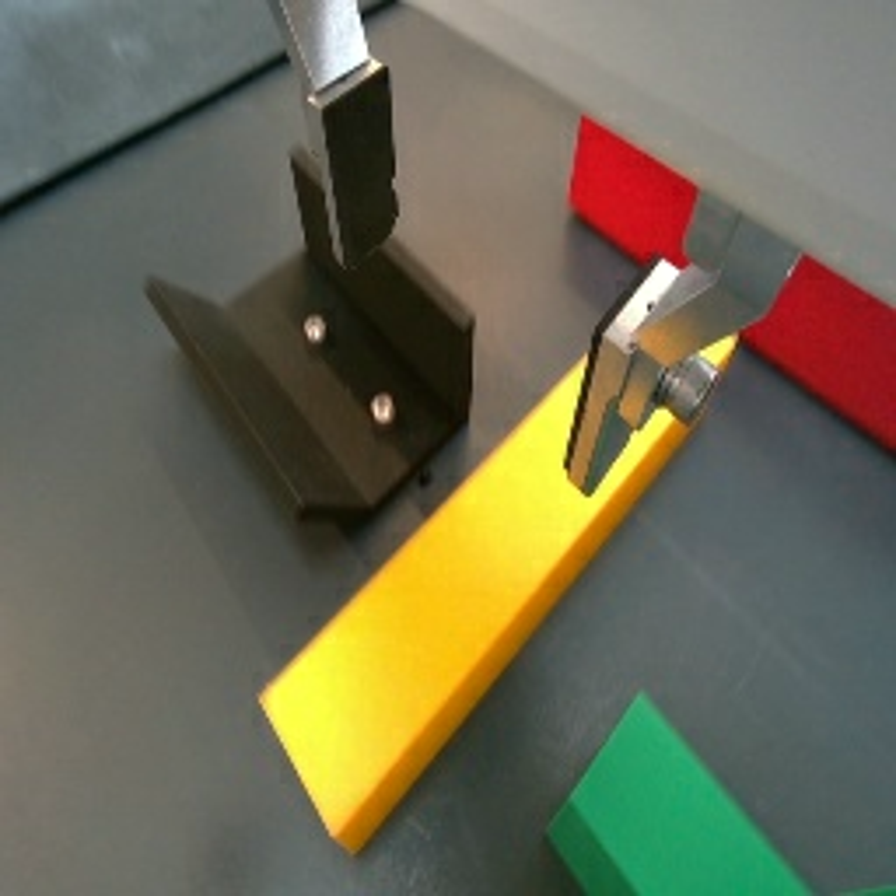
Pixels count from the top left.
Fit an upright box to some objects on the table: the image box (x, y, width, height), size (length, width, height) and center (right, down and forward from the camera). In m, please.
yellow block: [262, 368, 424, 482]; [0.157, 0.041, 0.037]; [0.017, 0.034, 0.195] m
black metal bracket: [147, 154, 325, 364]; [0.118, 0.084, 0.049]; [-0.060, -0.033, 0.235] m

